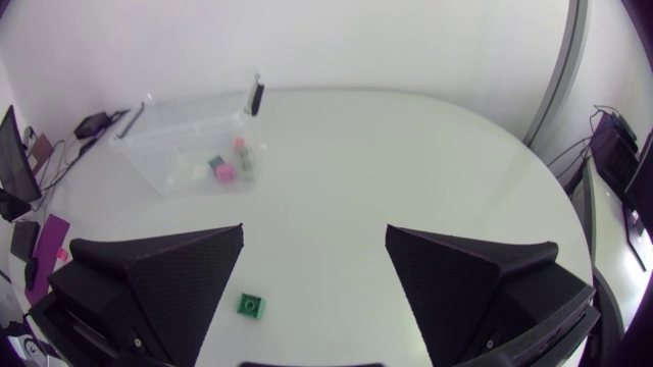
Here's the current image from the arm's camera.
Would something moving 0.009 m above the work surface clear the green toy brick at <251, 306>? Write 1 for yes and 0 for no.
0

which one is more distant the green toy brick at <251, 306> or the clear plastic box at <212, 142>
Farther: the clear plastic box

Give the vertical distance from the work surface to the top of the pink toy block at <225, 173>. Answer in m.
Its top is 0.068 m up.

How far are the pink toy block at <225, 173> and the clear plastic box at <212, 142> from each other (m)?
Around 0.091 m.

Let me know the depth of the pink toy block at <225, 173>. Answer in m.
It's roughly 0.398 m from the lens.

